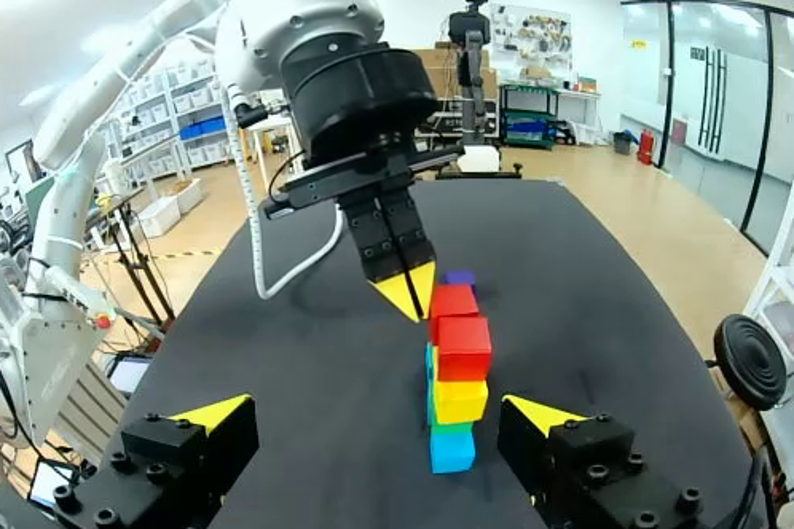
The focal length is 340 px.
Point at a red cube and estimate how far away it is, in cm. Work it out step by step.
Pixel: (463, 346)
Edges: (463, 317), (463, 381)
Apparent size = 381 - 317 = 64 px
Actual size ~ 3.9 cm
Depth = focal length * actual size / apparent size = 340 * 3.9 / 64 = 20.7 cm
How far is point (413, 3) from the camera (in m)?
3.037
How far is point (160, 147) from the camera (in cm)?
273.9
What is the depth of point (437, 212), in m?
0.583
